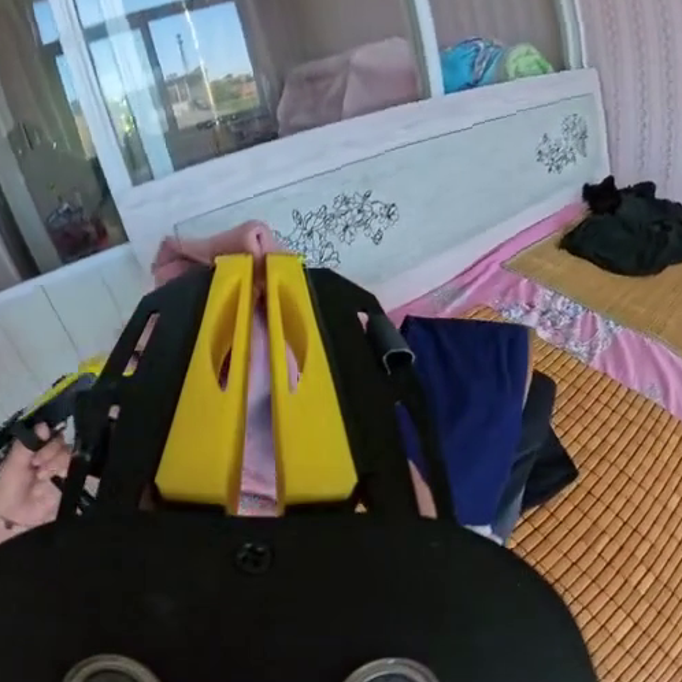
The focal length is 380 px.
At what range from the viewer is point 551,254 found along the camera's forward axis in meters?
1.231

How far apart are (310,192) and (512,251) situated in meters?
0.785

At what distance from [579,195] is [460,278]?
2.123 ft

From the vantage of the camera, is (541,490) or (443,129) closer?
(541,490)

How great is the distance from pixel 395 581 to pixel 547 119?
1416 mm

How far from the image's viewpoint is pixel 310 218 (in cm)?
85.5

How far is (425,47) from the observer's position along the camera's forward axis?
3.044 feet

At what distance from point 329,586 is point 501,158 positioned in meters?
1.223

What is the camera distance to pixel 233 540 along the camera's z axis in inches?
2.04

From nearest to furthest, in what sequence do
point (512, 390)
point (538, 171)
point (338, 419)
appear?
point (338, 419), point (512, 390), point (538, 171)

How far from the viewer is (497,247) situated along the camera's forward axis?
4.080 feet

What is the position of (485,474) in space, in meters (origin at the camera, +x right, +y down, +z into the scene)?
(0.218, 0.202, 0.558)

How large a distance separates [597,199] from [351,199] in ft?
3.505

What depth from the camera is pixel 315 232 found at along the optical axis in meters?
0.876

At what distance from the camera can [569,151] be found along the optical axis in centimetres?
115.5

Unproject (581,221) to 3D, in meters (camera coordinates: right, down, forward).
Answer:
(0.918, -0.386, 1.270)

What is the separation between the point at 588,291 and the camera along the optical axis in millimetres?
1111

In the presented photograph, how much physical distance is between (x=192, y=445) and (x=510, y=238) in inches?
54.51

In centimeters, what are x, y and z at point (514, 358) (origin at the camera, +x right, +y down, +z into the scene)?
(32.6, 4.2, 70.6)

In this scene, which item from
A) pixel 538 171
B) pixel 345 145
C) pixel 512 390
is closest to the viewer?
pixel 512 390

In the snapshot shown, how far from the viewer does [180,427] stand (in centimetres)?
6.9

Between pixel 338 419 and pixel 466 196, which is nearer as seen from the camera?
pixel 338 419

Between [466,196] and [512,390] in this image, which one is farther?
[466,196]
